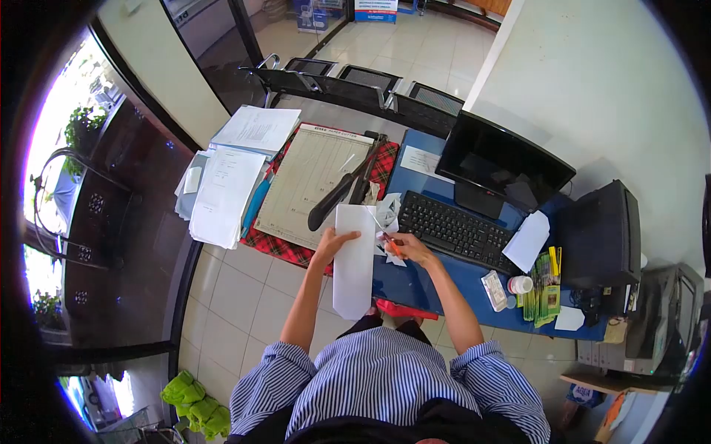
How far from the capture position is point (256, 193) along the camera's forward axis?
67.1 centimetres

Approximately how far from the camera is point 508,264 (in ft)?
2.14

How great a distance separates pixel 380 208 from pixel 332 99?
1.12 metres

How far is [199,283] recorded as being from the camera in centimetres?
132.9

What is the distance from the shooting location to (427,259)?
0.50 m

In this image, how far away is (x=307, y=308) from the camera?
43.8 cm

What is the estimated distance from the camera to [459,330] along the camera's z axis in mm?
403

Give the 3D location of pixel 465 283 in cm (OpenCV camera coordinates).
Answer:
(28.3, 18.1, 64.4)

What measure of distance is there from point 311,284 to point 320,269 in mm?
41

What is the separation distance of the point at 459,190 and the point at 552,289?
484 mm

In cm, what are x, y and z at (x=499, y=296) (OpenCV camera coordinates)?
(40.1, 22.8, 61.5)

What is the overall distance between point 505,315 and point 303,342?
626 millimetres

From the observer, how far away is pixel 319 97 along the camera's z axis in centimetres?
144.4

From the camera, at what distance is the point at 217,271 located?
1.35 meters

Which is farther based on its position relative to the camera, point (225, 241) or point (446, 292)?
point (225, 241)

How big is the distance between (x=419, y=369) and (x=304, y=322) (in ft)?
0.84

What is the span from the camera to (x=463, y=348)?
39.1 centimetres

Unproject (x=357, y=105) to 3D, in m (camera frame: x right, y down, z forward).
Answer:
(-0.107, -0.805, 1.386)

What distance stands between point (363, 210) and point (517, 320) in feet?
2.11

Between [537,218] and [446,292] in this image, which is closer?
[446,292]
